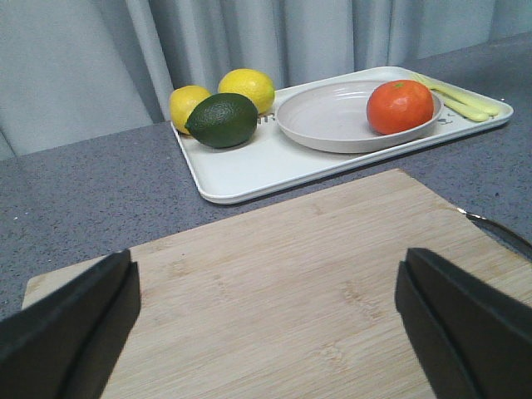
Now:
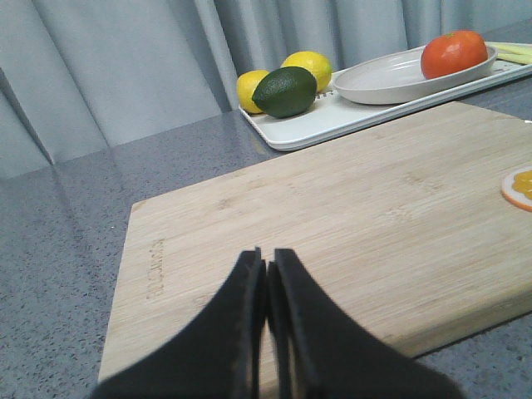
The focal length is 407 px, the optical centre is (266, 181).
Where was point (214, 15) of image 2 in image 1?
[148, 14]
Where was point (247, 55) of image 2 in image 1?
[184, 59]
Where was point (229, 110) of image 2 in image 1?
[161, 121]
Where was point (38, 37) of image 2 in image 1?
out of view
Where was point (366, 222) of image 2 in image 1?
[297, 365]
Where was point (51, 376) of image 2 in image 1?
out of view
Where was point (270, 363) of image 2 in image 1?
out of view
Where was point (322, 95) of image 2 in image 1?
[263, 118]
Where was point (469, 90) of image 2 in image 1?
[414, 148]
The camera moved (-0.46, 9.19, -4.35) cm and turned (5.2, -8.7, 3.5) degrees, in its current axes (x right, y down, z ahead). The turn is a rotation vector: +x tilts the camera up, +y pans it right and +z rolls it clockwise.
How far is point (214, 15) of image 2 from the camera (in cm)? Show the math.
In image 1: (148, 14)
Lens distortion: small
Without the rotation = (148, 14) rotated by (-5.2, 8.7, -3.5) degrees = (207, 65)
Shift in y = 65 - 15 = 50 px
Pixels from centre = 65 - 181 = -116 px
Depth = (focal length * move down - pixels from centre * move ahead) / shift = (407 * 9.19 - (-116) * (-4.35)) / 50 = (3740.33 - 504.6) / 50 = 3235.73 / 50 = 64.7 cm
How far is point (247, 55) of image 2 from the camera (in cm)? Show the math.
In image 1: (184, 59)
Lens distortion: small
Without the rotation = (184, 59) rotated by (-5.2, 8.7, -3.5) degrees = (242, 103)
Shift in y = 103 - 55 = 48 px
Pixels from centre = 103 - 181 = -78 px
Depth = (focal length * move down - pixels from centre * move ahead) / shift = (407 * 9.19 - (-78) * (-4.35)) / 48 = (3740.33 - 339.3) / 48 = 3401.03 / 48 = 70.9 cm
